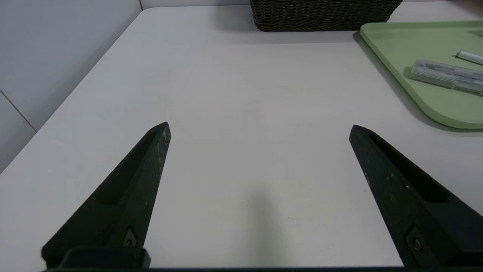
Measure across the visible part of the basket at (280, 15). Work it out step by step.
True size ≈ 23.6 cm
Edges: (253, 15), (389, 15)
Size in pixels = 389 - 253 = 136 px
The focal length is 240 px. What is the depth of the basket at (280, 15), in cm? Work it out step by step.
Depth = focal length × true size / size in pixels = 240 × 23.6 / 136 = 41.6 cm
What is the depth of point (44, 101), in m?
0.290
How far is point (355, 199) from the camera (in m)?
0.197
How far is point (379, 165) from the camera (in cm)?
9.7
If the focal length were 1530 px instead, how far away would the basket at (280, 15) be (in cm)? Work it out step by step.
Depth = focal length × true size / size in pixels = 1530 × 23.6 / 136 = 265.5 cm
